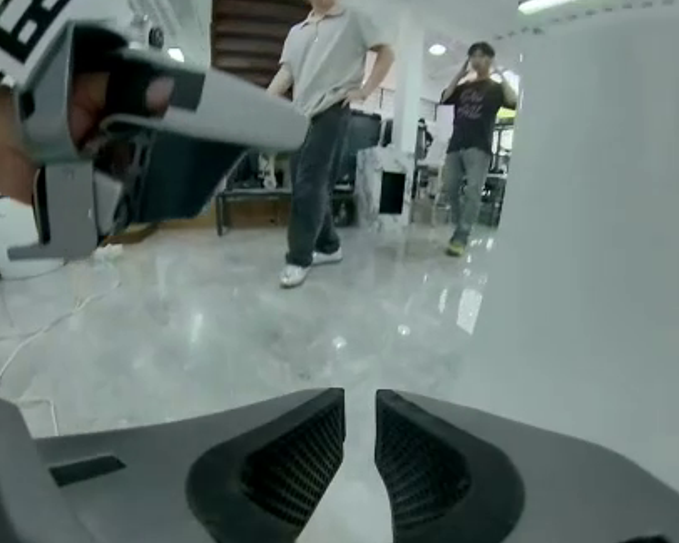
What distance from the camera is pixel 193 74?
98 millimetres

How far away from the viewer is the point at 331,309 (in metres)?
1.026

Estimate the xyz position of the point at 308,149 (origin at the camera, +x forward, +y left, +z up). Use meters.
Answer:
(1.169, 0.157, 0.596)

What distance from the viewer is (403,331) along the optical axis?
887mm

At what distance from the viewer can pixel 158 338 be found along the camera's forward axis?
2.388ft

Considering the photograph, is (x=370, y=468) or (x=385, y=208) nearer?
(x=370, y=468)

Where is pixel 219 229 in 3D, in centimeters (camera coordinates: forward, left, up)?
(207.3, 102.9, 35.6)

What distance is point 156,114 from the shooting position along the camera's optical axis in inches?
3.91

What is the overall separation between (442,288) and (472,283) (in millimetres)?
265

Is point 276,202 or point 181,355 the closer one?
point 181,355

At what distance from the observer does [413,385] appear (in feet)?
2.047

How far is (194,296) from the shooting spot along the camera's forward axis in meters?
1.046

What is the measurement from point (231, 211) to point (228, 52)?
2564mm

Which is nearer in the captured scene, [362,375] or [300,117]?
[300,117]

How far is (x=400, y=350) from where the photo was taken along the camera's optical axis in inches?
30.59

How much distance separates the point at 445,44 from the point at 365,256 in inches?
131.12

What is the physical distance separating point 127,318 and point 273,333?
0.584 metres

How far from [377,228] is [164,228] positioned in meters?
2.183

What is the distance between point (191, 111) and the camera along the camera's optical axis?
0.105m

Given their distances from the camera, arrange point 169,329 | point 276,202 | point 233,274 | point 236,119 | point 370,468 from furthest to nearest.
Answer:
point 276,202 > point 233,274 > point 169,329 > point 370,468 > point 236,119

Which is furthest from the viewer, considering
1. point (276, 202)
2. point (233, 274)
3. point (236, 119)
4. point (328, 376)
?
point (276, 202)

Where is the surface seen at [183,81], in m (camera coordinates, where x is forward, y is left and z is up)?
(0.098, 0.079, 0.093)

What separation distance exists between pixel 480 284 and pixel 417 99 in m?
2.450
